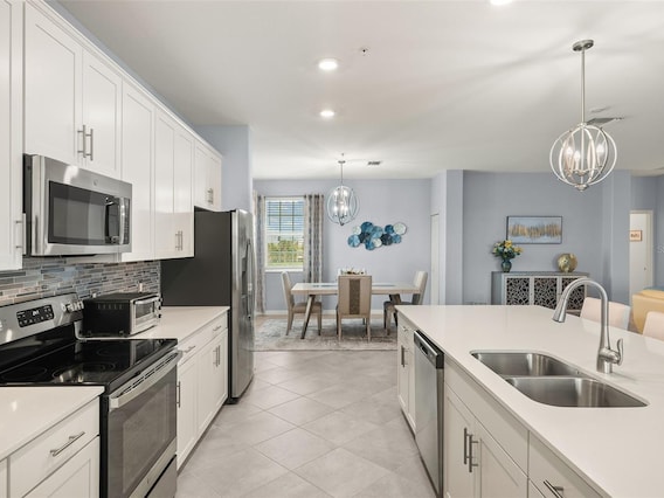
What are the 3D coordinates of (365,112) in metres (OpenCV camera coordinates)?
(0.31, -1.29, 3.92)

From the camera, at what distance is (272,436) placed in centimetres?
298

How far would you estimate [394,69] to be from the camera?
2.94 metres

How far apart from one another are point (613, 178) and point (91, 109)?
25.8 ft

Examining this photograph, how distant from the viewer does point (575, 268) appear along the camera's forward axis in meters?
7.47

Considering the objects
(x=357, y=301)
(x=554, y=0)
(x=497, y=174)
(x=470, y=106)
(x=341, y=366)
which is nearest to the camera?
(x=554, y=0)

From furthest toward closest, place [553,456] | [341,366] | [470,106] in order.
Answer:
[341,366]
[470,106]
[553,456]

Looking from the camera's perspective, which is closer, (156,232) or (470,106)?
(156,232)

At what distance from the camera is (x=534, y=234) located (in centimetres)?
756

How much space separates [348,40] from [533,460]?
2.35 metres

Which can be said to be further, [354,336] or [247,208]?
[354,336]

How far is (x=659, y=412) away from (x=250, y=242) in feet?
10.6

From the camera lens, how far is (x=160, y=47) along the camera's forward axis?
261 centimetres

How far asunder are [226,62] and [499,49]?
1811mm

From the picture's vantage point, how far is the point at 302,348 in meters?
5.46

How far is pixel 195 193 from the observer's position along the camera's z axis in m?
3.49

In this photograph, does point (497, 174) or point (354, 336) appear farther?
point (497, 174)

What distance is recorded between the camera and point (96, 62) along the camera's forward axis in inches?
77.5

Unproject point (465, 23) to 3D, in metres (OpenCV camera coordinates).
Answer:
(0.75, -1.27, 2.34)

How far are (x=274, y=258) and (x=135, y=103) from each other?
579cm

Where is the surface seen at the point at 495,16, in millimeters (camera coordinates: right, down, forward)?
(891, -1269, 2266)

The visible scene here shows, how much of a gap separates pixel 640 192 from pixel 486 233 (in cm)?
318

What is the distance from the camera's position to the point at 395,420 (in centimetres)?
325
